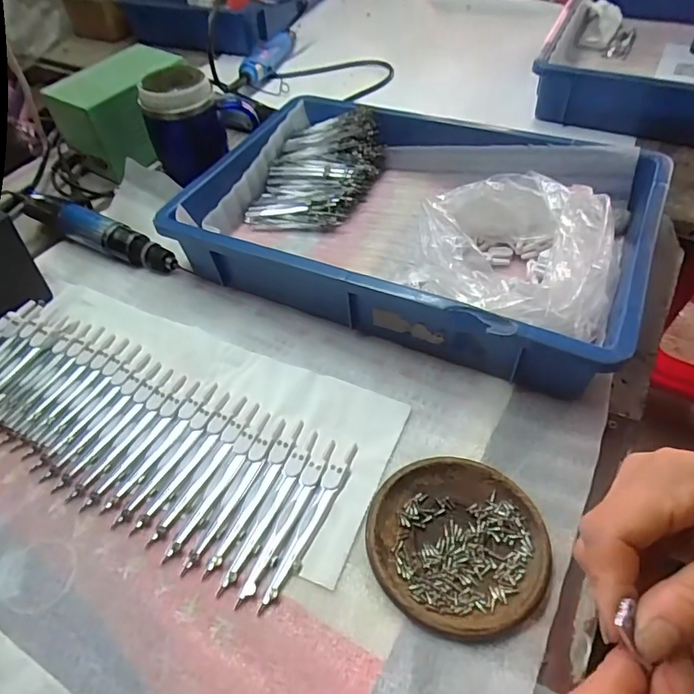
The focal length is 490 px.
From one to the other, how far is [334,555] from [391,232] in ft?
1.130

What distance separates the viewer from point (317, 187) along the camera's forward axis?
0.578m

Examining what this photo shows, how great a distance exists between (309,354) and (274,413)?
70mm

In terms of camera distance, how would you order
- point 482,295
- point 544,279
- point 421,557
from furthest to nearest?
1. point 544,279
2. point 482,295
3. point 421,557

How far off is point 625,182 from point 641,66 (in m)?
0.461

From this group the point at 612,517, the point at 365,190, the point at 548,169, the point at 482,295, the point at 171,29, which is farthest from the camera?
the point at 171,29

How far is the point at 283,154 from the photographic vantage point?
61.6 cm

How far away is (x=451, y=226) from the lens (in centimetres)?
44.0

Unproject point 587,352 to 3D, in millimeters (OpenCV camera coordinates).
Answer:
(167, 4, 344)

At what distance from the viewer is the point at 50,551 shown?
1.163ft

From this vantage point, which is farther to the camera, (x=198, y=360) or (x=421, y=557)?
(x=198, y=360)

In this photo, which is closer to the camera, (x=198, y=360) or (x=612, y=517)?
(x=612, y=517)

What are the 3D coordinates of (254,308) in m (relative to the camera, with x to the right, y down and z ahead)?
(-0.094, -0.039, 0.501)

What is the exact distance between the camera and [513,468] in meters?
0.361

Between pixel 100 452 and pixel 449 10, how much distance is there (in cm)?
114.8

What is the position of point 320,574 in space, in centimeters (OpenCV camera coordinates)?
(-1.8, 15.2, 33.0)

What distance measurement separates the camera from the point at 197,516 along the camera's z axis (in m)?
0.363

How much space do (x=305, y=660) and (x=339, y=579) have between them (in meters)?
0.050

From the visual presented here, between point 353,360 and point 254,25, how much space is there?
84.8 cm

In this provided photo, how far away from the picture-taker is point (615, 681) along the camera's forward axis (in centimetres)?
18.9

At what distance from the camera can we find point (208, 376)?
443mm

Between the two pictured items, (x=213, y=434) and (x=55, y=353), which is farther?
(x=55, y=353)

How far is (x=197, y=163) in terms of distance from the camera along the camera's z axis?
25.17 inches
